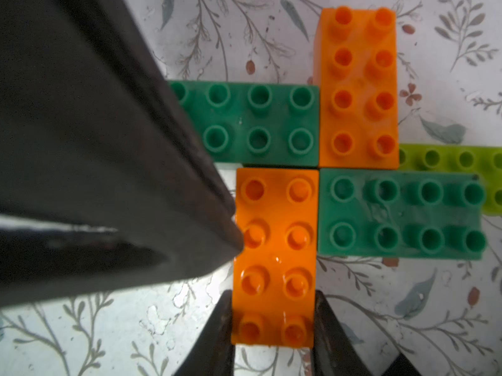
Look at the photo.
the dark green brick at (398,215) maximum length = 0.066m
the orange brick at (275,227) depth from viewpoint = 0.086m
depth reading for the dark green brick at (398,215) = 0.086m
